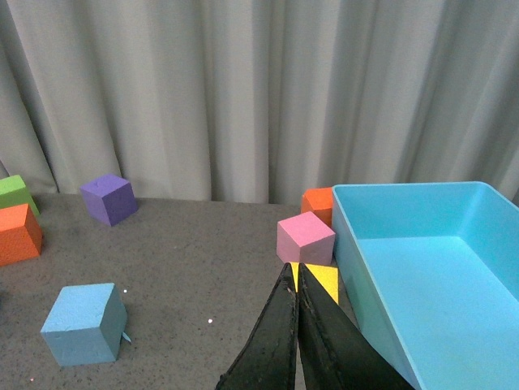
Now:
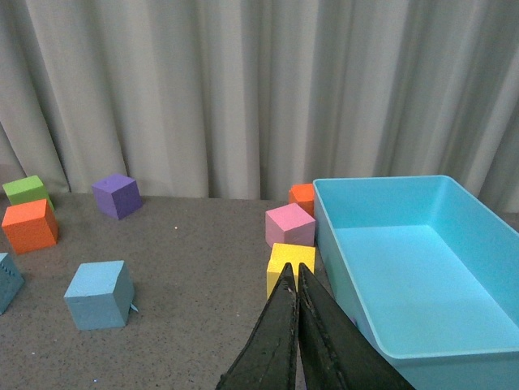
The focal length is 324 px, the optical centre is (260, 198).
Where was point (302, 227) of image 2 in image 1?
[321, 242]
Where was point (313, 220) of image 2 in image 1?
[332, 233]
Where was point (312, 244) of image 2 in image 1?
[332, 260]
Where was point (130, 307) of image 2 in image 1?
[122, 336]
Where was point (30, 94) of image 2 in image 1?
[9, 83]
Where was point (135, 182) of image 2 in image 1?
[129, 184]
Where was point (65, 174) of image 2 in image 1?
[52, 173]
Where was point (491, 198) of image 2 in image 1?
out of view
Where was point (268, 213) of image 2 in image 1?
[280, 223]
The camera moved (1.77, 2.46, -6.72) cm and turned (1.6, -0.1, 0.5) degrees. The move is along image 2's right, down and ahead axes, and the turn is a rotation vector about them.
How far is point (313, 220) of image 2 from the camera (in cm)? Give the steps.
Match in image 1: (332, 233)
Lens distortion: small
Without the rotation = (332, 233) rotated by (-1.6, 0.1, -0.5) degrees = (333, 242)
Parallax in y = 242 − 220 = 22 px
Pixels from centre = 242 − 198 = 44 px
Depth = (focal length × move down − pixels from centre × move ahead) ÷ parallax = (324 × 2.46 − 44 × (-6.72)) ÷ 22 = (797.04 − (-295.68)) ÷ 22 = 1092.72 ÷ 22 = 49.7 cm
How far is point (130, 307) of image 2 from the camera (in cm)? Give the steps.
Match in image 1: (122, 336)
Lens distortion: small
Without the rotation = (122, 336) rotated by (-1.6, 0.1, -0.5) degrees = (122, 348)
Parallax in y = 348 − 307 = 41 px
Pixels from centre = 348 − 198 = 150 px
Depth = (focal length × move down − pixels from centre × move ahead) ÷ parallax = (324 × 2.46 − 150 × (-6.72)) ÷ 41 = (797.04 − (-1008)) ÷ 41 = 1805.04 ÷ 41 = 44.0 cm
